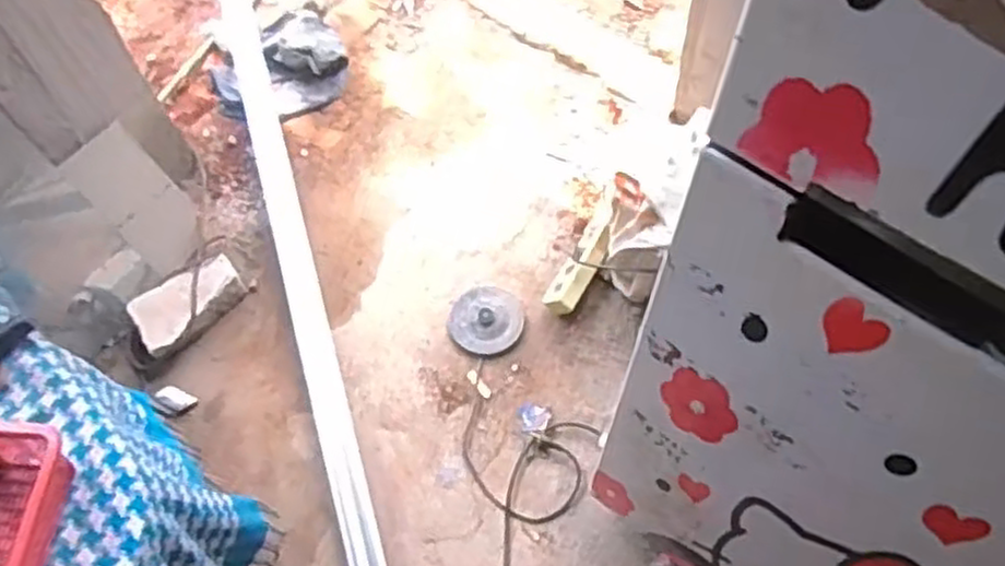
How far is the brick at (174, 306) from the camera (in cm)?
151.7
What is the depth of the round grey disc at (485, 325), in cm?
150.3
